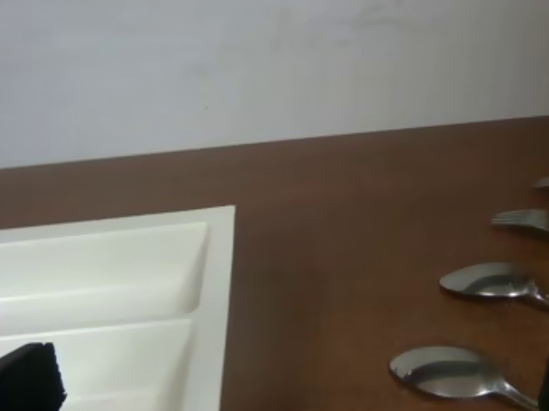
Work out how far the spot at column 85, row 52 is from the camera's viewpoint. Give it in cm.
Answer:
57.7 centimetres
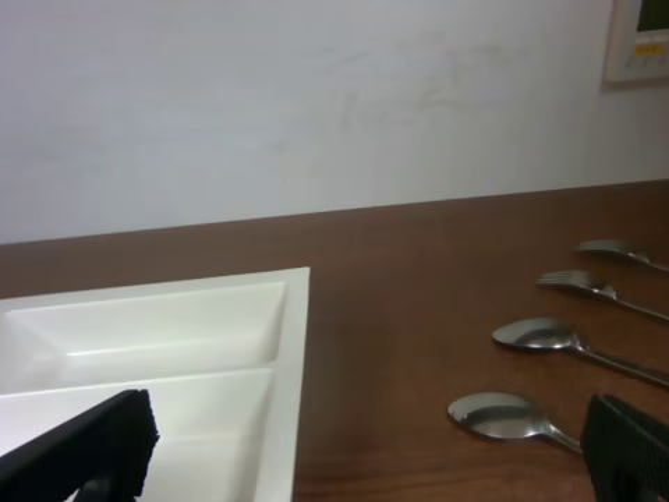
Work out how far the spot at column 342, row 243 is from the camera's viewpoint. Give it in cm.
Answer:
54.9 centimetres
